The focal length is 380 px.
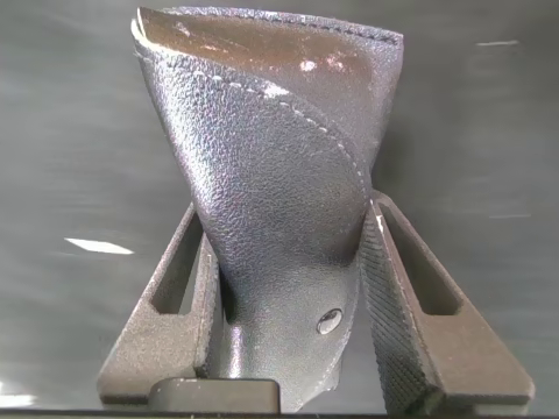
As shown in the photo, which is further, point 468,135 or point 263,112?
point 468,135

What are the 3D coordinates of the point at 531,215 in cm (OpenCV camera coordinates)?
(13.7, 0.3, 20.9)

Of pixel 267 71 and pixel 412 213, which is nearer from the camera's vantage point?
pixel 267 71

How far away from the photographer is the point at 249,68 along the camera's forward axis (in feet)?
0.271

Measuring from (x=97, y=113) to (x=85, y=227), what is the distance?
0.077m

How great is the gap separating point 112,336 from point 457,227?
0.249 meters

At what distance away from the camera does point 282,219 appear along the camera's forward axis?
104 millimetres

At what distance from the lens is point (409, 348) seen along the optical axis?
83 millimetres

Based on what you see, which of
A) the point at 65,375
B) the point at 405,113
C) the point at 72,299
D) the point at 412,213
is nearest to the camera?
the point at 405,113

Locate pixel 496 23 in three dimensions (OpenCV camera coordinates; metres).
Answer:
(0.098, -0.084, 0.175)

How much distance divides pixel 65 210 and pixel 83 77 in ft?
0.283

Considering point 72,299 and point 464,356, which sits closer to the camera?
point 464,356

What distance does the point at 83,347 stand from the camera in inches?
11.35

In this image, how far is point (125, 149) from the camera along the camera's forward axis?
215mm

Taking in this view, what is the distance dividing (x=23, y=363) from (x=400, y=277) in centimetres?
34.8

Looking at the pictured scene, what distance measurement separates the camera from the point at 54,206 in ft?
0.772

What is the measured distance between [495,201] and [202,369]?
0.191m

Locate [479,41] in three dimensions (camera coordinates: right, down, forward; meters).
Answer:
(0.092, -0.078, 0.179)

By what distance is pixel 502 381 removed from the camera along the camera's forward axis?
2.88 inches

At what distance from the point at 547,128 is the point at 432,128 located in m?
0.054

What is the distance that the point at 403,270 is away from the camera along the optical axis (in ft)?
0.320

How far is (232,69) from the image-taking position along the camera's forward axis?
0.267 ft

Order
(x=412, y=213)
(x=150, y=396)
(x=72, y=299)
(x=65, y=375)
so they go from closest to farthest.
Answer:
(x=150, y=396) → (x=412, y=213) → (x=72, y=299) → (x=65, y=375)
